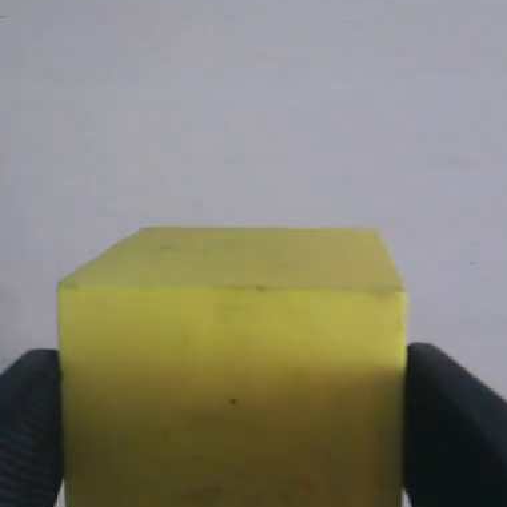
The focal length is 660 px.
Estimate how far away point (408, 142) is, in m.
0.314
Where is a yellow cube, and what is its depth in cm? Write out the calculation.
Pixel: (234, 358)
Endpoints: (63, 393), (402, 393)
Span in the image = 402 - 63 = 339 px
Actual span ≈ 5.3 cm
Distance = focal length * actual span / span in the image = 660 * 5.3 / 339 = 10.3 cm
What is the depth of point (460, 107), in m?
0.310
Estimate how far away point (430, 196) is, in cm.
31.1
